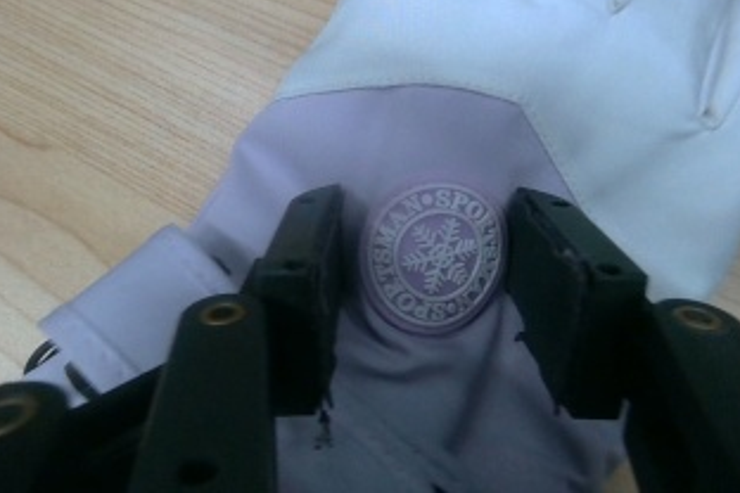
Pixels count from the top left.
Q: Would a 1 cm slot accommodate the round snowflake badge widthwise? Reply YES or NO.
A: NO
